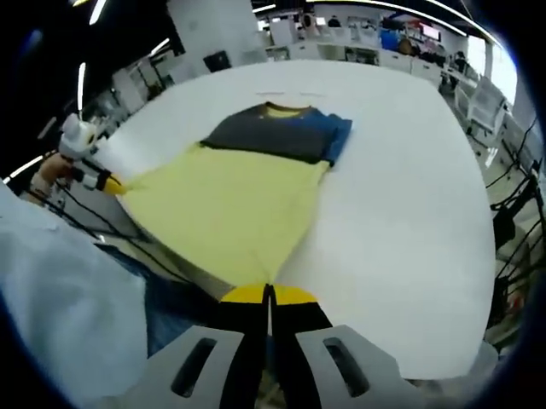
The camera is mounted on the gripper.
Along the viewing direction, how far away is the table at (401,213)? approx. 21.1 centimetres
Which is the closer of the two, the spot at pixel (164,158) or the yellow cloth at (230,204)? the yellow cloth at (230,204)
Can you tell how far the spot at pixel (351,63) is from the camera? approx. 68.9 centimetres
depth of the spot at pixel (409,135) approx. 29.6 centimetres
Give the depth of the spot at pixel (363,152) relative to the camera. approx. 29.2 centimetres
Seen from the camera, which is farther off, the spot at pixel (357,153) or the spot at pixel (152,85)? the spot at pixel (152,85)
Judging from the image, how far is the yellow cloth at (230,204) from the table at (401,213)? approx. 25.7 centimetres
